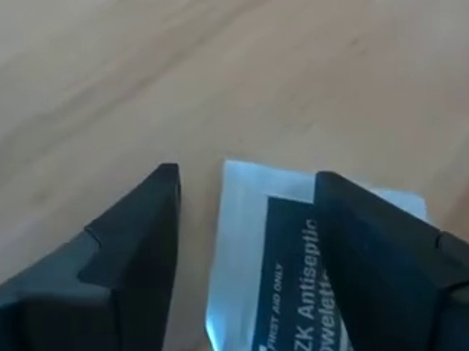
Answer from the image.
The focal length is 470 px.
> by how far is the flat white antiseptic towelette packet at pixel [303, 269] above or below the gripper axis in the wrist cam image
Down: 0.8 centimeters.
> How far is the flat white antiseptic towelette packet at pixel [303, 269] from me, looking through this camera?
9.7 centimeters.
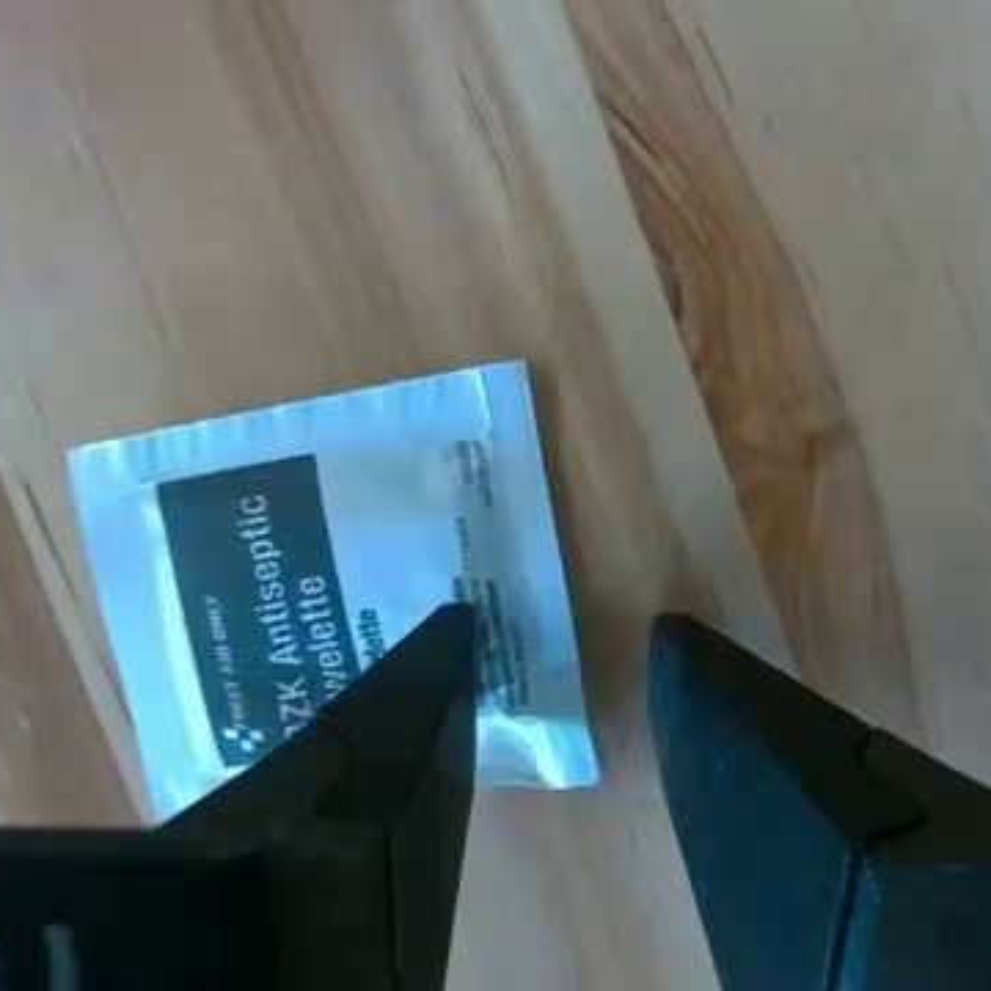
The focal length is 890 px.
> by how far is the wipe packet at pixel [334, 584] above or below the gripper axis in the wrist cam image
Up: 0.8 centimeters.
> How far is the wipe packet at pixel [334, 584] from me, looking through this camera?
11.0 centimeters.
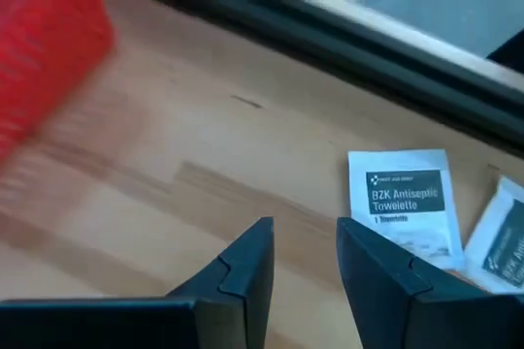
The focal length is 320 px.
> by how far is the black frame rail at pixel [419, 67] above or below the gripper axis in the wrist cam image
Up: 5.2 centimeters.
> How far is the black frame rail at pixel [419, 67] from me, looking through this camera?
14.4 centimeters.
